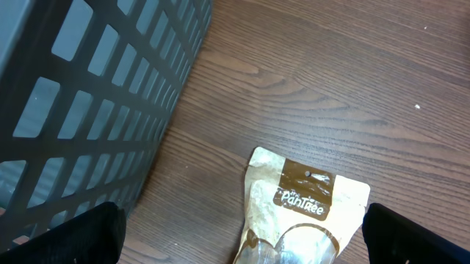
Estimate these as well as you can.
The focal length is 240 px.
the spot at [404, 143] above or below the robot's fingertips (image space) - above
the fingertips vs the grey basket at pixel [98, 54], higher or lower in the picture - lower
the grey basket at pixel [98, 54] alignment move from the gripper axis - left by 7.1 cm; up by 5.5 cm
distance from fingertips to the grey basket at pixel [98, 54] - 10.6 cm
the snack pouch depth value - 30.0 cm
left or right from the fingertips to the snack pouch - right
